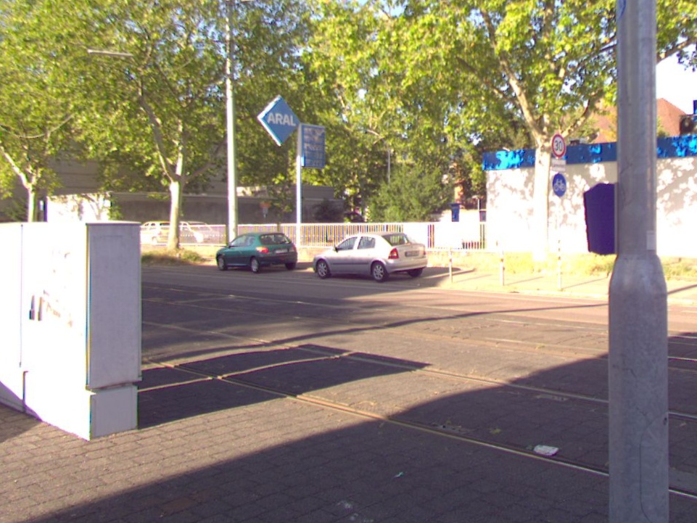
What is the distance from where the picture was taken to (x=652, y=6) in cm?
179

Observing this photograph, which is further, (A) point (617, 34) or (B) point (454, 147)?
(B) point (454, 147)

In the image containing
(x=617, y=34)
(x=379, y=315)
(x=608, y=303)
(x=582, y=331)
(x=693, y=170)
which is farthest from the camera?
(x=693, y=170)

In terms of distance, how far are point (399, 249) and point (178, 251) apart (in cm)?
1525

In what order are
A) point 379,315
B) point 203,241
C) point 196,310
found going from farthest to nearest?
point 203,241, point 196,310, point 379,315

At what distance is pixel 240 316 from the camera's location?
461 inches

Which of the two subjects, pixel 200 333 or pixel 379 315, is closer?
pixel 200 333

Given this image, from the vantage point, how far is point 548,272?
66.6 feet

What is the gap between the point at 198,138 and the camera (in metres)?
38.4

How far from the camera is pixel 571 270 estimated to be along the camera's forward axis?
19723mm

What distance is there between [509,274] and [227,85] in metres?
20.9

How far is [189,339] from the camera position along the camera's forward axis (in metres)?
9.54

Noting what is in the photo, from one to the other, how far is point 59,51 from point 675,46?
29.5 meters

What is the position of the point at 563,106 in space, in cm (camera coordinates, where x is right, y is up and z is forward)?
(619, 433, 2004)

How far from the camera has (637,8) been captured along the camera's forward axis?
181cm

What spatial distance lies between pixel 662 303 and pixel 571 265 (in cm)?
510

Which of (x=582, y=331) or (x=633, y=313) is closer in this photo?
(x=582, y=331)

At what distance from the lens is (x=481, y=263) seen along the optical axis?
23.8 meters

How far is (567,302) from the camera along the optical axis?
1461 centimetres

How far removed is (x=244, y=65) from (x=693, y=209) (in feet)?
73.1

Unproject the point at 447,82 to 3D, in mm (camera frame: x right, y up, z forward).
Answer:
(2988, 5191, 21119)

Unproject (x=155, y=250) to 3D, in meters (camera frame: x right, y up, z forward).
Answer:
(-10.15, 0.62, 40.60)

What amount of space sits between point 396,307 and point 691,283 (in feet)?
29.1
